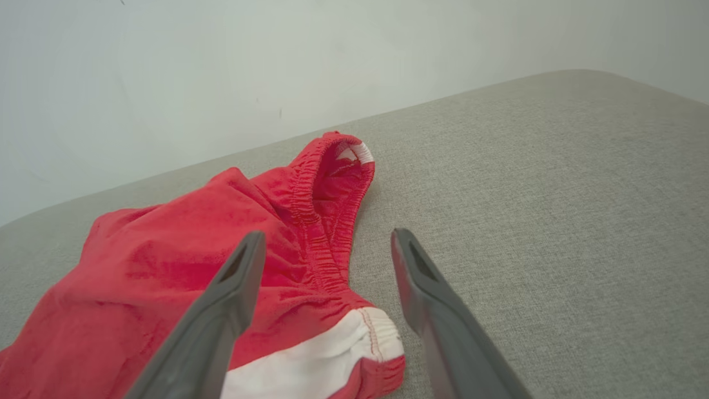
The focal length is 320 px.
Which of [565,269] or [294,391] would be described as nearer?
[294,391]

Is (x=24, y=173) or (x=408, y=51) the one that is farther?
(x=24, y=173)

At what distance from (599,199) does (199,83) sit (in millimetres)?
633

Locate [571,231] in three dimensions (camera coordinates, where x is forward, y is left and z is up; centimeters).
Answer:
(19.5, -13.3, -2.0)

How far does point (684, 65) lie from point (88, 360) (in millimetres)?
926

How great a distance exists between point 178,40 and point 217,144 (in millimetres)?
192

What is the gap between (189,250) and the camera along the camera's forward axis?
0.563 ft

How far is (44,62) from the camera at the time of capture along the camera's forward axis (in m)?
0.57

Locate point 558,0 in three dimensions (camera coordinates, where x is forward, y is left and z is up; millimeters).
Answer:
(549, -335, 326)

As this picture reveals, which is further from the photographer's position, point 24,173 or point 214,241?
point 24,173

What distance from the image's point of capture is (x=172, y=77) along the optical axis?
0.59 m

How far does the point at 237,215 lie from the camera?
0.19 meters

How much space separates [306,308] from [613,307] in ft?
0.50

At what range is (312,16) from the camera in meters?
0.56

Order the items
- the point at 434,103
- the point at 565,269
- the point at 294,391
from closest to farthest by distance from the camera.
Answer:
1. the point at 294,391
2. the point at 565,269
3. the point at 434,103

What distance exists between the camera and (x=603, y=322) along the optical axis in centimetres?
14.8

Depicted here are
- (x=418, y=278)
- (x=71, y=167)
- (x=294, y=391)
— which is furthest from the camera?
(x=71, y=167)

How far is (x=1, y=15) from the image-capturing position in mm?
527

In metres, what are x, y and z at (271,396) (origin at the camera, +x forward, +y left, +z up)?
(0.134, 0.038, -0.091)

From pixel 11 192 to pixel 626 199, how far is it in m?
1.10

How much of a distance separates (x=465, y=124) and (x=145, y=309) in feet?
1.07

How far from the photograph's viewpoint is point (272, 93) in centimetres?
60.9

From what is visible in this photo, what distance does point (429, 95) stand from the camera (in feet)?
2.02
